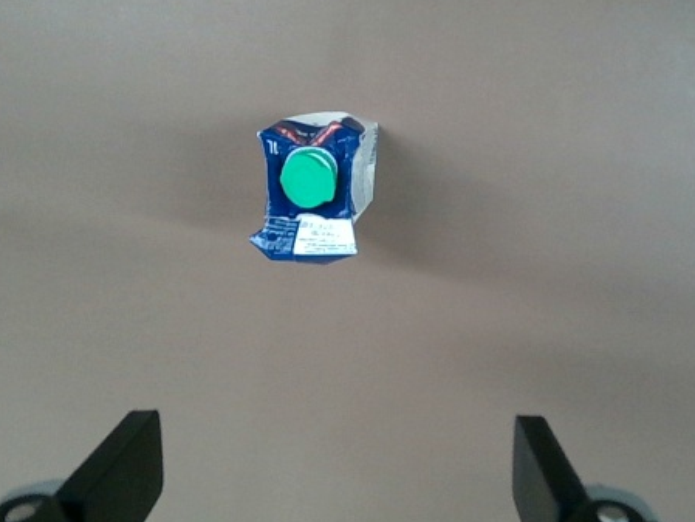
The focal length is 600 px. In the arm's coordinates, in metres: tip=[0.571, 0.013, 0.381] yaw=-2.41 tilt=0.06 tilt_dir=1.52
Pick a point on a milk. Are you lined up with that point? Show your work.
Milk: at (313, 191)
Where the gripper would land: (384, 212)
Offset right in the picture ≈ -0.034 m
Offset up in the picture ≈ 0.043 m
Picture right, in the arm's axes = (cos(yaw), sin(yaw)) = (cos(-2.41), sin(-2.41)) = (-0.744, -0.668)
Picture up, in the arm's axes = (-sin(yaw), cos(yaw)) = (0.668, -0.744)
Move = offset right × picture right + offset up × picture up = -0.034 × (-0.744, -0.668) + 0.043 × (0.668, -0.744) = (0.054, -0.009) m
Target = tip + move = (0.571, 0.013) + (0.054, -0.009) = (0.625, 0.004) m
Distance to move = √(0.054² + (-0.009)²) = 0.055 m
Lined up (within 0.02 m)? 0.055 ≥ 0.02, so no
